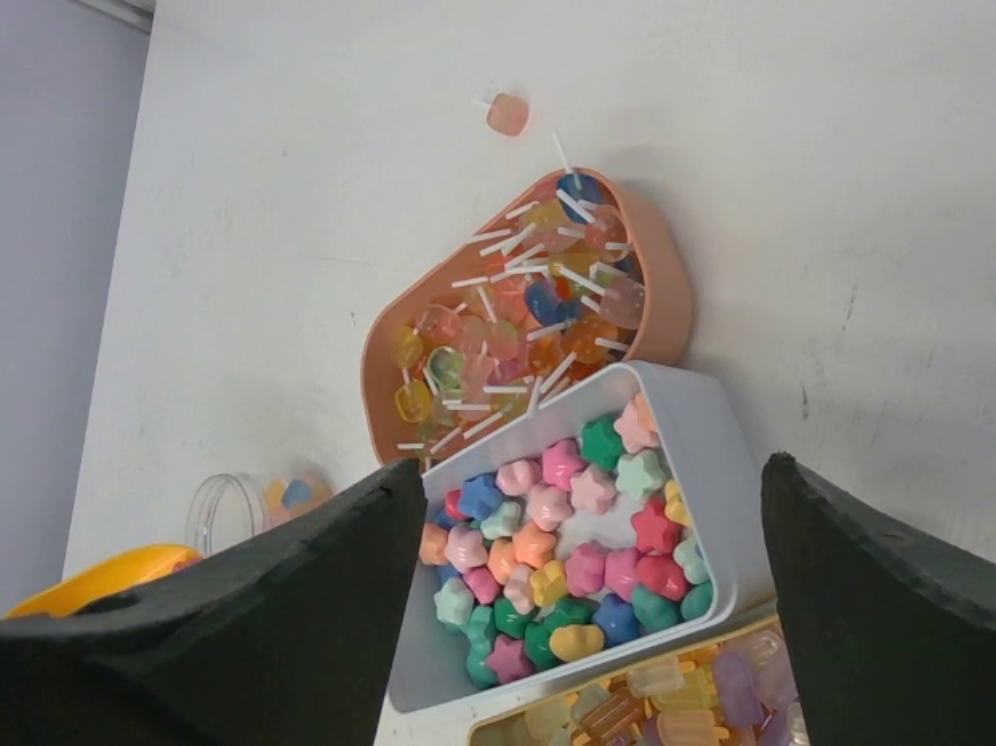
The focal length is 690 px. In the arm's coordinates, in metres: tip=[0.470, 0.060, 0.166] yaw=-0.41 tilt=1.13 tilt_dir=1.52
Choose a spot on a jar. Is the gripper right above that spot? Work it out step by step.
Jar: pixel (245, 505)
Spot straight below the gripper: (827, 476)
Error right in the picture ≈ -0.356 m
Error up in the picture ≈ -0.017 m
Picture right, in the arm's axes = (cos(yaw), sin(yaw)) = (cos(-0.41), sin(-0.41)) = (0.917, -0.399)
Picture up, in the arm's axes = (-sin(yaw), cos(yaw)) = (0.399, 0.917)
Move = error right × picture right + error up × picture up = -0.356 × (0.917, -0.399) + (-0.017) × (0.399, 0.917) = (-0.333, 0.126) m
New position = tip + move = (0.470, 0.060) + (-0.333, 0.126) = (0.137, 0.186) m
Distance to move = √((-0.333)² + 0.126²) = 0.356 m
Lined up (within 0.02 m)? 0.356 ≥ 0.02, so no
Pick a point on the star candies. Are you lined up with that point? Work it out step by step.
Star candies: pixel (582, 545)
Spot straight below the gripper: (827, 476)
Error right in the picture ≈ -0.112 m
Error up in the picture ≈ -0.031 m
Picture right, in the arm's axes = (cos(yaw), sin(yaw)) = (cos(-0.41), sin(-0.41)) = (0.917, -0.399)
Picture up, in the arm's axes = (-sin(yaw), cos(yaw)) = (0.399, 0.917)
Move = error right × picture right + error up × picture up = -0.112 × (0.917, -0.399) + (-0.031) × (0.399, 0.917) = (-0.115, 0.016) m
New position = tip + move = (0.470, 0.060) + (-0.115, 0.016) = (0.355, 0.076) m
Distance to move = √((-0.115)² + 0.016²) = 0.116 m
Lined up (within 0.02 m)? 0.116 ≥ 0.02, so no
